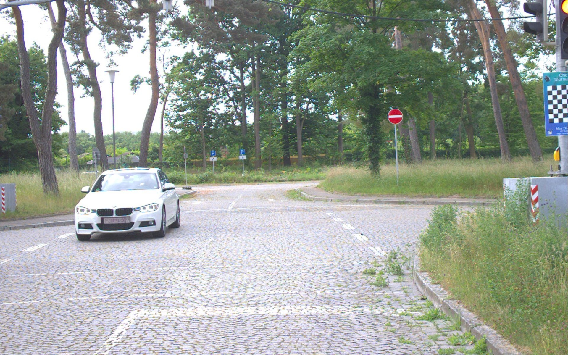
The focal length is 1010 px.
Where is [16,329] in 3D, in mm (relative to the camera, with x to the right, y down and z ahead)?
(-2552, 1482, 9724)

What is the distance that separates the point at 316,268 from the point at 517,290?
5.49 metres

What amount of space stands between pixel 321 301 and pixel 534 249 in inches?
100

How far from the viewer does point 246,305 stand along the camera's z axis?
1075 cm

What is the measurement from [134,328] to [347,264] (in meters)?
5.77

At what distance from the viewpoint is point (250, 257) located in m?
16.1

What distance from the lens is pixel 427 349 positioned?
851 cm

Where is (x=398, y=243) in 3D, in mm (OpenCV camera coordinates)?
(2094, 1239, 18308)

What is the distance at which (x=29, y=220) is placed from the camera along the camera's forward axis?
98.3 ft

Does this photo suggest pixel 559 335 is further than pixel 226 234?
No

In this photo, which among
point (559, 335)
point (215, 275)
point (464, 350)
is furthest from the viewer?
point (215, 275)

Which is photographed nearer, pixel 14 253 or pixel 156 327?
pixel 156 327

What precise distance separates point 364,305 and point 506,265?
1.66 metres

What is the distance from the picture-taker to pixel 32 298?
40.2 feet

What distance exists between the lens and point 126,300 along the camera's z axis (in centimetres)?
1143

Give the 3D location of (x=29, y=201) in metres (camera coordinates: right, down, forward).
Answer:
(-9.14, 1.00, 36.69)

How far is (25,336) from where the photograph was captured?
9.34m

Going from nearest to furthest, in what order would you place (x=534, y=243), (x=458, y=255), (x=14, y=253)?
(x=534, y=243), (x=458, y=255), (x=14, y=253)

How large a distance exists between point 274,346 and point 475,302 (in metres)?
2.27

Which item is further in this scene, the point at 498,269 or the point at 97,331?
the point at 498,269

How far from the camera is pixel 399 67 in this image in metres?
40.7

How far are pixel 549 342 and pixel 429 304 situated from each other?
137 inches

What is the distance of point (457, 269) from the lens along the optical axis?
11240mm
